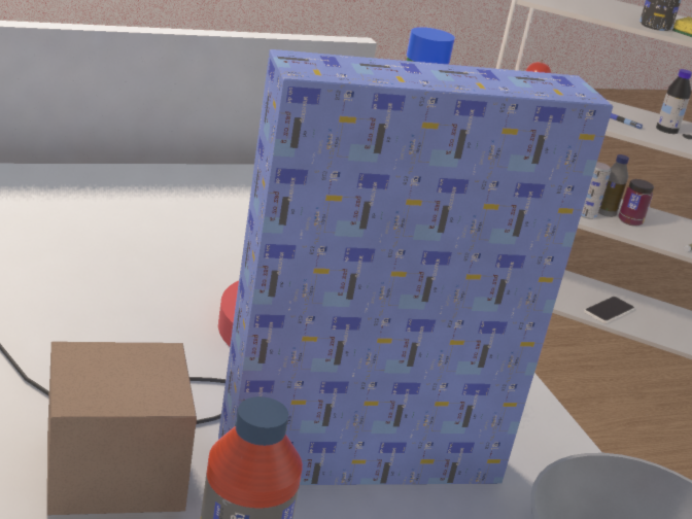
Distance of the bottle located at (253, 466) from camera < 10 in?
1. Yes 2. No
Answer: 2. No
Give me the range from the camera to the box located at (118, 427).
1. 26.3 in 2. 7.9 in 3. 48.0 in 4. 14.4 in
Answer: 1. 26.3 in
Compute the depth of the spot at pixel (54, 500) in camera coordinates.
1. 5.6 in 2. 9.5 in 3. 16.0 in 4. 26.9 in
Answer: 4. 26.9 in
